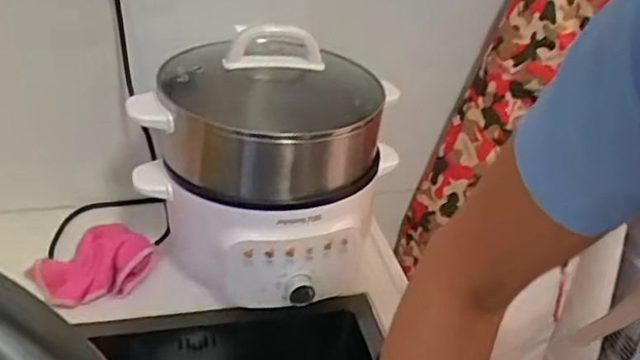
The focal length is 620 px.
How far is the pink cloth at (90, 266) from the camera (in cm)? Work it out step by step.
Endpoints: (46, 300), (147, 238)
Physical span ≈ 14.2 cm
Span in the image = √((147 − 46)² + (300 − 238)²) = 119 px
Distance = focal length × physical span ÷ span in the image = 620 × 14.2 ÷ 119 = 74.0 cm
